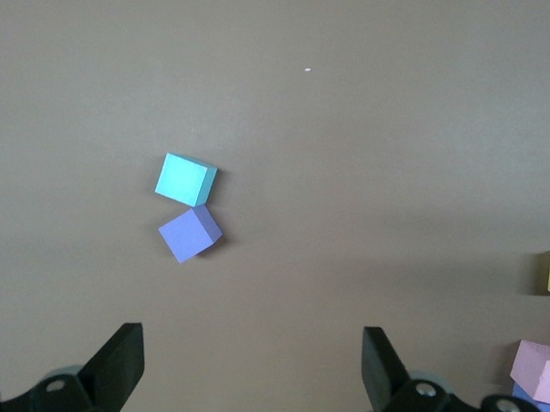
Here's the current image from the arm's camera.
depth of the loose purple block at (189,233) (centimetres):
53.0
measured depth of the surface at (112,20) (centimetres):
56.5
closer to viewer the surface at (14,391) vs the surface at (450,76):
surface at (450,76)
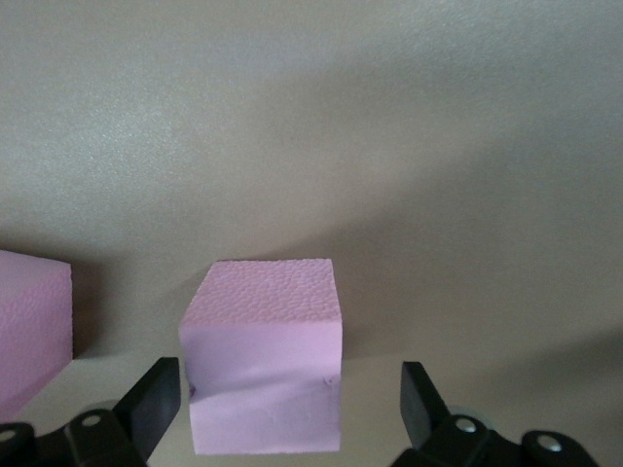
depth of the pink block at (262,358) (centimetres):
13.9
measured depth of the surface at (496,90) (centimetres):
16.8
closer to viewer the surface at (268,344) vs the surface at (557,168):
surface at (268,344)
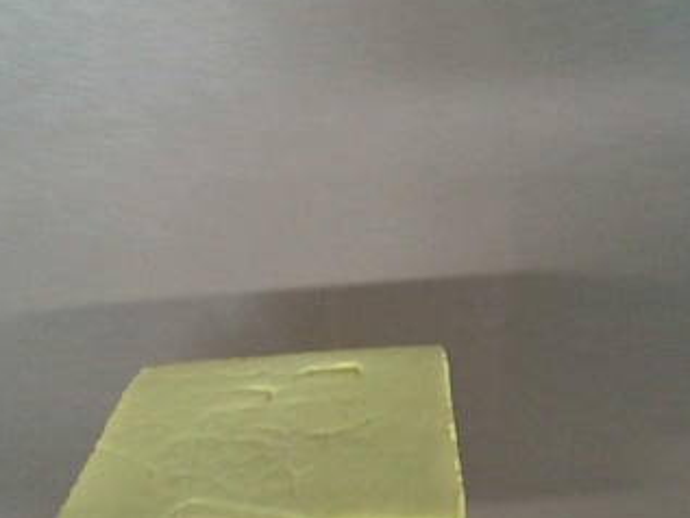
depth of the surface at (675,249) (centimetres):
22.2
measured depth of the surface at (388,334) (centimetres):
23.1
closer to viewer the surface at (608,268) vs the surface at (122,512):
surface at (122,512)
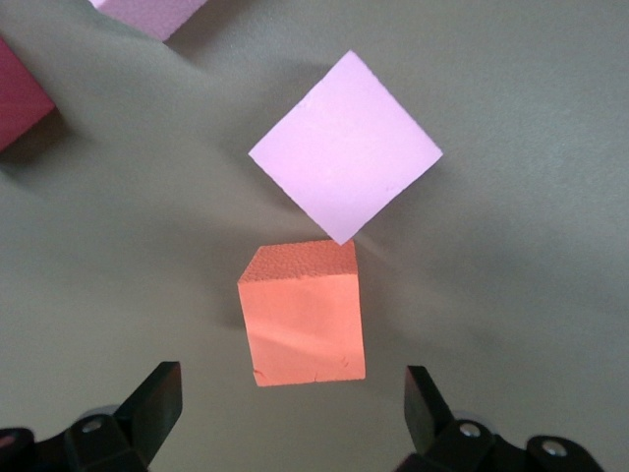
depth of the pink block at (344,147) (centimetres):
16.5
measured depth of the surface at (31,116) (centimetres):
21.4
closer to viewer the surface at (141,265) vs the surface at (314,209):
surface at (314,209)
